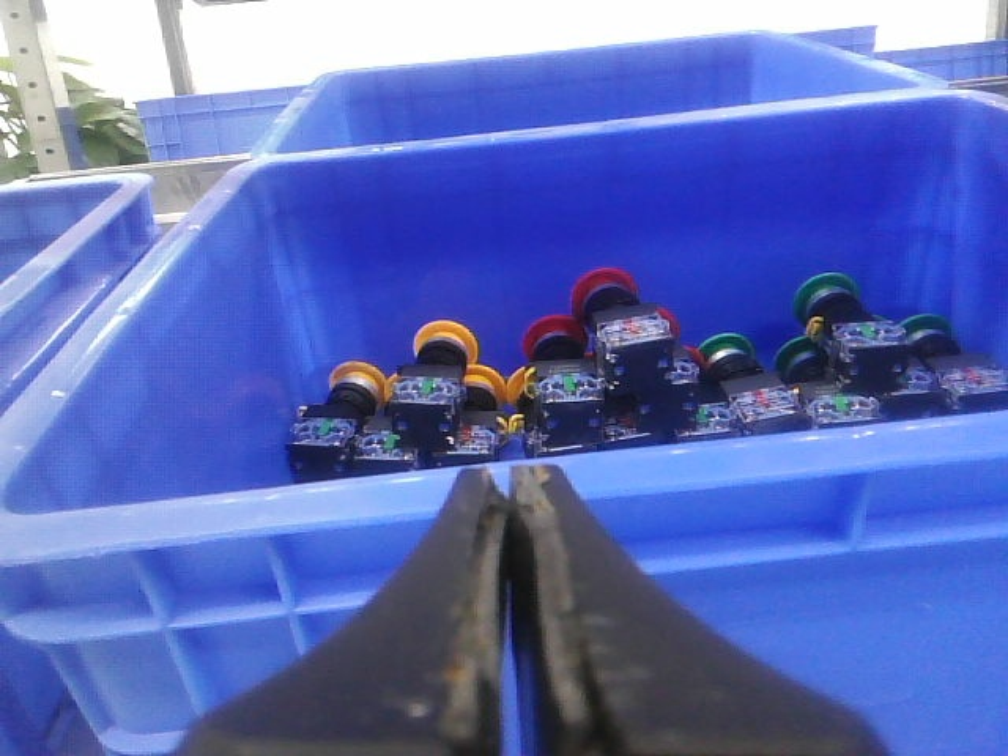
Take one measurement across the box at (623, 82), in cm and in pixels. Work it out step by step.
True size ≈ 43.7 cm
Edge pixels: (280, 116), (868, 58)
Size in pixels = √((868 − 280)² + (116 − 58)²) = 591 px
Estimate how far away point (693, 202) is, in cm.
46.0
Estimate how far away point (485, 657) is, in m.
0.076
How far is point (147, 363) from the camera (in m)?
0.274
